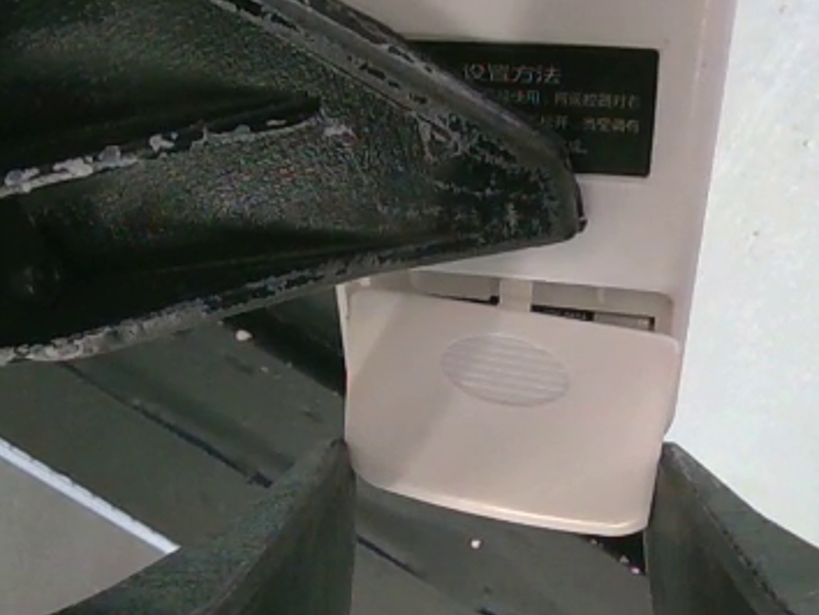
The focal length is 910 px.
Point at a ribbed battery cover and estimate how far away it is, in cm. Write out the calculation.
Position in the image: (505, 384)
Endpoints: (351, 388), (659, 439)
Size in the image = sqrt((659 - 351)**2 + (439 - 388)**2) = 312 px
Physical size ~ 4.7 cm
Distance = focal length * physical size / size in the image = 910 * 4.7 / 312 = 13.7 cm
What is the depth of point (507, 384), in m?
0.133
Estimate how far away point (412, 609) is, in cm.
40.5
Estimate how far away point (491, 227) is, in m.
0.123
